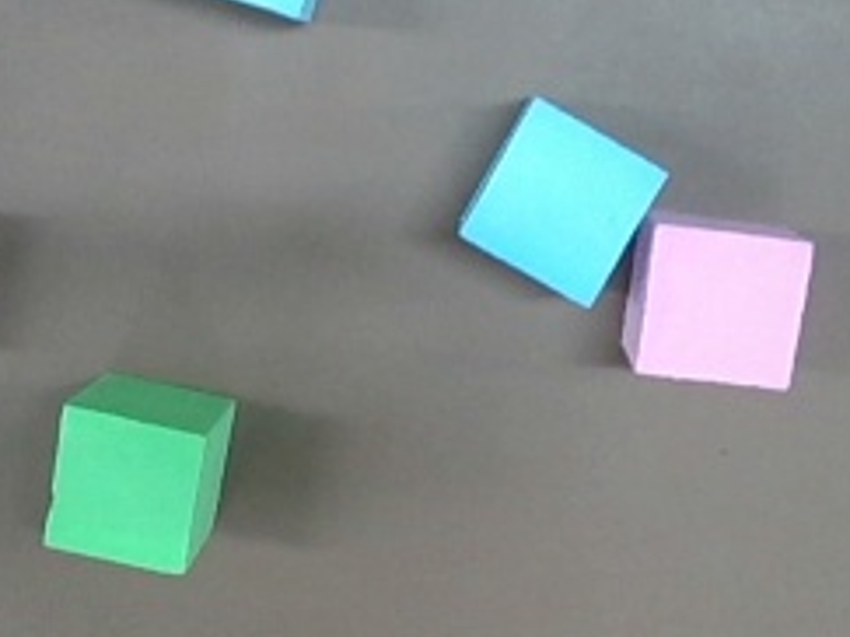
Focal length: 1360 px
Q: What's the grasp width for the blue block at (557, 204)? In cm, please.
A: 6cm.
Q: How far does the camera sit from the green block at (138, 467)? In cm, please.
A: 53cm.
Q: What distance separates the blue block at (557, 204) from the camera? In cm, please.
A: 52cm.
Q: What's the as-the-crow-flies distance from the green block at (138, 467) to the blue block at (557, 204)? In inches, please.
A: 8in.
